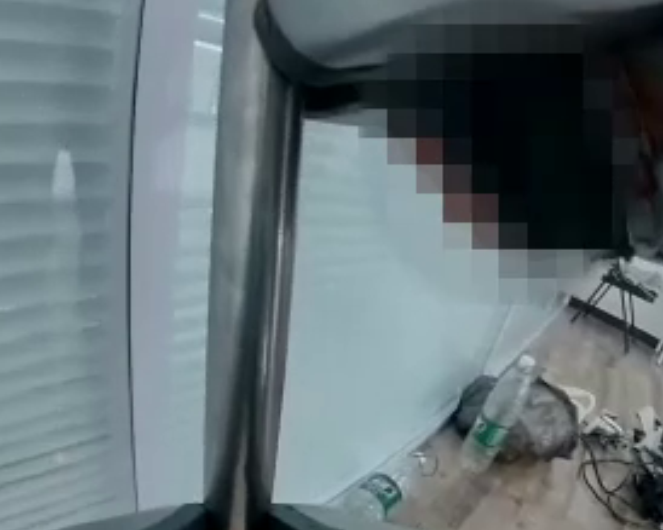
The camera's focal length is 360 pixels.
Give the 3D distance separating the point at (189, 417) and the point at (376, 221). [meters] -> 0.306 m
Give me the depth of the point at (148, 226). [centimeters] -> 23.1 cm
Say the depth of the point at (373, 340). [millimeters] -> 551 mm
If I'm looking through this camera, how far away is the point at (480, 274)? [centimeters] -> 80.8 cm
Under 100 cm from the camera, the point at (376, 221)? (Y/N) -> Y
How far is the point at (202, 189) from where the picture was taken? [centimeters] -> 25.8 cm
